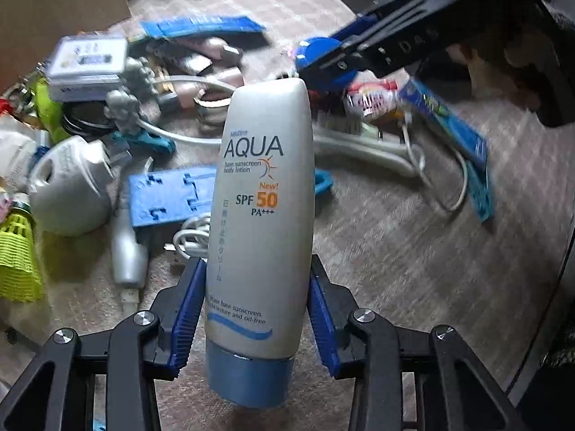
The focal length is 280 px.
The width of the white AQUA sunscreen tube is 1.5 in.
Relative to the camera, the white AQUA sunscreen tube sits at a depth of 3.8 in.
